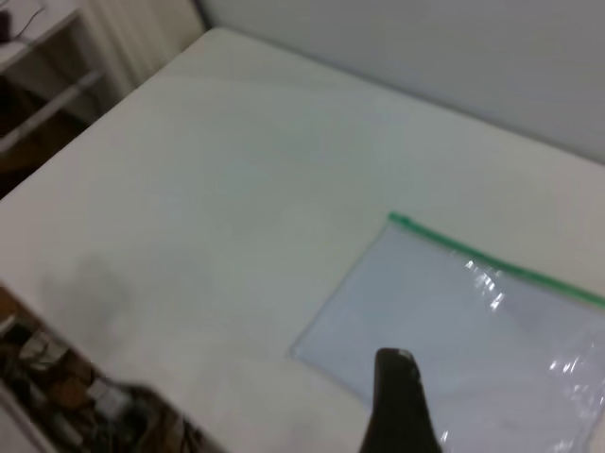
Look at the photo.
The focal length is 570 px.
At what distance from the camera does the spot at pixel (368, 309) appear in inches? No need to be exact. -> 26 inches
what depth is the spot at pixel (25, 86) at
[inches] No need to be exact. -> 64 inches
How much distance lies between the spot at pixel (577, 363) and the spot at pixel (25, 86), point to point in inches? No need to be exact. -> 62 inches
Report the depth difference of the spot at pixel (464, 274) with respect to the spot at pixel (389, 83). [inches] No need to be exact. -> -9 inches
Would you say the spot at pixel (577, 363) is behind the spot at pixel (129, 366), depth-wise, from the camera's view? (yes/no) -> no
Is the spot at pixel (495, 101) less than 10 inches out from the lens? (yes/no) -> no
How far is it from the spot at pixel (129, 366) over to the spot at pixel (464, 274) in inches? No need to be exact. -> 16 inches
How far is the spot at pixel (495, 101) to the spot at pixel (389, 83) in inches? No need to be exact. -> 7 inches
